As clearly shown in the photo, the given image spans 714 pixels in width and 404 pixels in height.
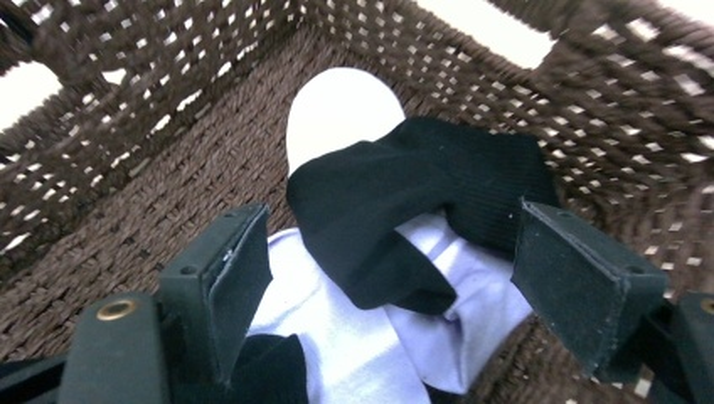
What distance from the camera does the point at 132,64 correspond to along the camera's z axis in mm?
185

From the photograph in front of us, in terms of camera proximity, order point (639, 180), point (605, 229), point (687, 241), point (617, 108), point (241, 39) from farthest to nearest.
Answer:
point (241, 39), point (605, 229), point (639, 180), point (617, 108), point (687, 241)

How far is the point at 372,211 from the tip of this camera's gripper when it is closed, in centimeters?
5.4

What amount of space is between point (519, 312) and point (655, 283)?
14.1cm

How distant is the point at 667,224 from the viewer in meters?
0.158

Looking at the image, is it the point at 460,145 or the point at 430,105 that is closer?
the point at 460,145

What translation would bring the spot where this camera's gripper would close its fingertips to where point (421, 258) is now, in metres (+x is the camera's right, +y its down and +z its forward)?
(0.019, 0.017, 0.047)

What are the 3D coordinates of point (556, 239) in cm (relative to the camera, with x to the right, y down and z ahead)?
(4.6, 0.9, 8.3)

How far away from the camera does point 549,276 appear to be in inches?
3.39

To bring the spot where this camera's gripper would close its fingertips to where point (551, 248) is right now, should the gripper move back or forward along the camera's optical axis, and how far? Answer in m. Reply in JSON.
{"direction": "back", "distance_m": 0.028}

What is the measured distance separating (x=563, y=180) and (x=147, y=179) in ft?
0.830

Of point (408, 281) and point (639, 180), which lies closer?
point (408, 281)

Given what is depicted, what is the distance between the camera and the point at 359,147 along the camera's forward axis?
0.210 m

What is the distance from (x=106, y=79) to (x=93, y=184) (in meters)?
0.065

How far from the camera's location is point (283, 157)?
23.1 cm

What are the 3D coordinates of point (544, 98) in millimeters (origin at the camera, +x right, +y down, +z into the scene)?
(96, -53, 186)

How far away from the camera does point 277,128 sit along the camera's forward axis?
23.6 centimetres

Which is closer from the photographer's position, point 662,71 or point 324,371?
point 662,71

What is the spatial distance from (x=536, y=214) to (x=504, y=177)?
4.38 inches

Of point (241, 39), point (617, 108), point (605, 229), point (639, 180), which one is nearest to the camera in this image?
point (617, 108)

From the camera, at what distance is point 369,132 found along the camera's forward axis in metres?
0.229

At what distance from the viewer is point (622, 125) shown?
0.170 metres

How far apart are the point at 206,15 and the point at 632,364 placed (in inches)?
9.27

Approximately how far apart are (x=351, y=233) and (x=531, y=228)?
0.085 m

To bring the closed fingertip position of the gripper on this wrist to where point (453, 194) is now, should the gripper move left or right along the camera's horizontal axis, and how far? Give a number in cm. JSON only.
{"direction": "right", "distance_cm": 3.9}

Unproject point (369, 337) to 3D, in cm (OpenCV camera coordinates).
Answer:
(0.6, 6.5, 17.6)

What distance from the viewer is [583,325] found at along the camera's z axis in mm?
75
